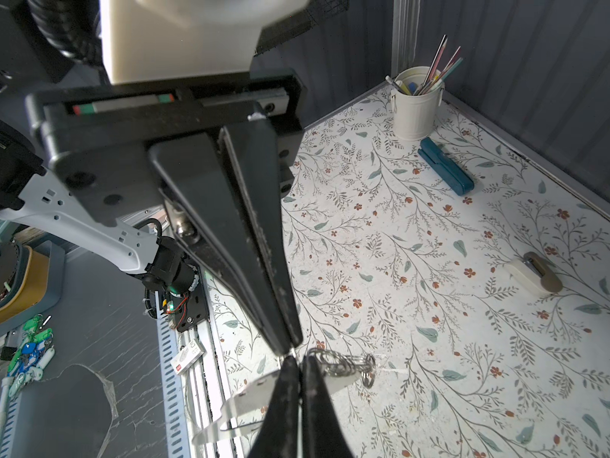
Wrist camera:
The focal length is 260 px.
The camera is separated from the teal oblong case at <445, 167> by 527 mm.
Looking through the camera, pixel <570, 363> is about 371 mm away.
Taking depth into account, pixel <432, 274> and the teal oblong case at <445, 167> are 212 mm apart.
The range from the camera to pixel <180, 74> is 91 mm.
Between pixel <28, 374> and pixel <130, 245>, the lens is nearest to pixel <130, 245>.
The range from the camera to pixel <151, 235> is 459 mm.
From pixel <180, 74> to pixel <130, 245> it is 419 mm.
The distance from the camera to pixel <107, 440> is 475 mm.
